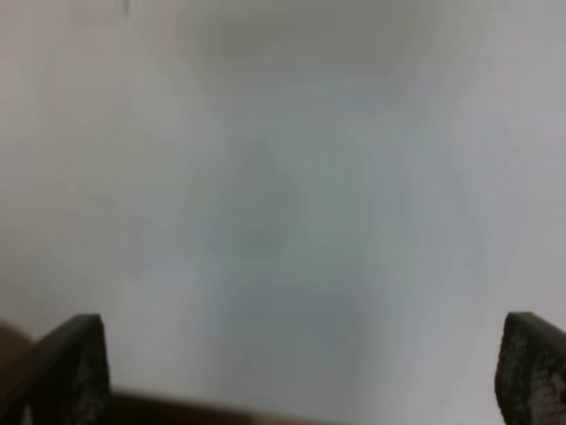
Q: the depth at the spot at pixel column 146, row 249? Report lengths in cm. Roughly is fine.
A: 33 centimeters
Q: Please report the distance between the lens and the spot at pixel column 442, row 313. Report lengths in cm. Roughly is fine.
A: 32 centimeters
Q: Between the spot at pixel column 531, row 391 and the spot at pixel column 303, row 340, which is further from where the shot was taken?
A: the spot at pixel column 303, row 340
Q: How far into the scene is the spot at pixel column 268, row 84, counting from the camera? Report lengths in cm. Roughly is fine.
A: 35 centimeters
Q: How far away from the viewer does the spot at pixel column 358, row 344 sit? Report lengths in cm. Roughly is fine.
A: 32 centimeters
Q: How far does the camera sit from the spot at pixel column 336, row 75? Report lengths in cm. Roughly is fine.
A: 35 centimeters
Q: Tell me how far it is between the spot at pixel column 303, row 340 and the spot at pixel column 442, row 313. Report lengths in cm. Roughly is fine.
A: 8 centimeters
